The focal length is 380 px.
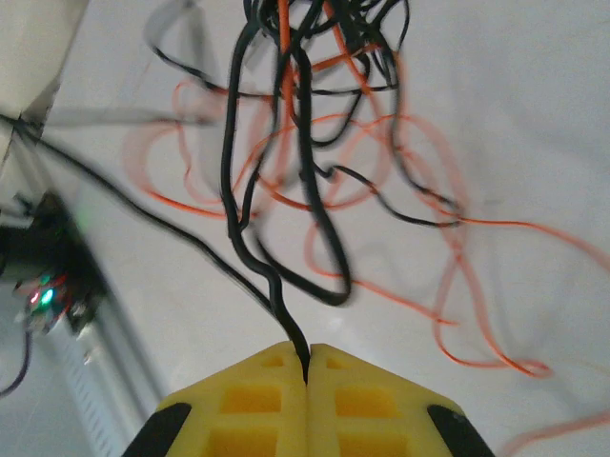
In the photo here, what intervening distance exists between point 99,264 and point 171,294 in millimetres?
131

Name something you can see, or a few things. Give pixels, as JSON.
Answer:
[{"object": "black cable", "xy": [282, 307]}]

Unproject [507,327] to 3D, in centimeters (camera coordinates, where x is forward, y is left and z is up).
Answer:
(16.9, -9.3, -4.5)

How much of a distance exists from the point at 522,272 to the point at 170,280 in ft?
0.857

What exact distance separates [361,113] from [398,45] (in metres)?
0.044

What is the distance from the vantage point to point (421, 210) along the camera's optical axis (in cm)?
19.9

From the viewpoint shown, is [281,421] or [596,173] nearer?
[281,421]

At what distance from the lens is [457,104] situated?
0.194m

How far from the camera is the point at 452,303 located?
184 millimetres

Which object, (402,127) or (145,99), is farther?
(145,99)

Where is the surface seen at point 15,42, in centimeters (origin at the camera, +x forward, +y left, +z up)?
(54.2, 41.9, 27.2)

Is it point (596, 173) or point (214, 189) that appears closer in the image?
point (596, 173)

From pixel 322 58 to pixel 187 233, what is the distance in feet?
0.565

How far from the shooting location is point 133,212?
1.195ft

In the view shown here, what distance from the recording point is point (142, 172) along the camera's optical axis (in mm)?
363

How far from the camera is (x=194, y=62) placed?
33.5cm

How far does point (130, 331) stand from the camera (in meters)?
0.345

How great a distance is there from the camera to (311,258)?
236 millimetres
